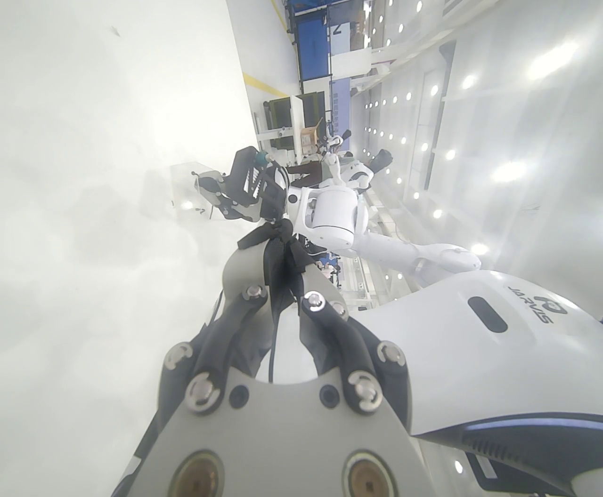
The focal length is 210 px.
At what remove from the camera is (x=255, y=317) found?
8.6 cm

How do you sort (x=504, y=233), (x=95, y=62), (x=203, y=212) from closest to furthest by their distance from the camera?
(x=95, y=62), (x=203, y=212), (x=504, y=233)

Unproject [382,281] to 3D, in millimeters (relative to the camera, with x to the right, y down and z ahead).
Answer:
(2231, 843, 5072)

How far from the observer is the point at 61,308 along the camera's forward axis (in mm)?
189

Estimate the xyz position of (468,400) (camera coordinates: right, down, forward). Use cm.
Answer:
(25.2, 21.7, 29.7)

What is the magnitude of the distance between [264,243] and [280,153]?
3535mm

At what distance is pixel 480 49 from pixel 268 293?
579.4 cm

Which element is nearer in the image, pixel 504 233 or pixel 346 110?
pixel 504 233

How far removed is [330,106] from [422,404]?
243.14 inches

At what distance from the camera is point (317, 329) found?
8.3cm

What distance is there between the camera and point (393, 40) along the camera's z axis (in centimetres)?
505.5

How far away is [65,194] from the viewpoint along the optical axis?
0.647 ft

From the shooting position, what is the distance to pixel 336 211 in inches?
13.82

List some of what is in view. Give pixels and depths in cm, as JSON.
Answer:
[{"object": "black fabric-like strip", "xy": [264, 236], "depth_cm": 12.4}]

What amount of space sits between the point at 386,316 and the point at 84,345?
18.61 inches

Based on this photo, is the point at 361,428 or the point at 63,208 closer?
the point at 361,428

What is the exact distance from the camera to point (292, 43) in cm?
452.2

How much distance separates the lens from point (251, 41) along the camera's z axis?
2490 mm
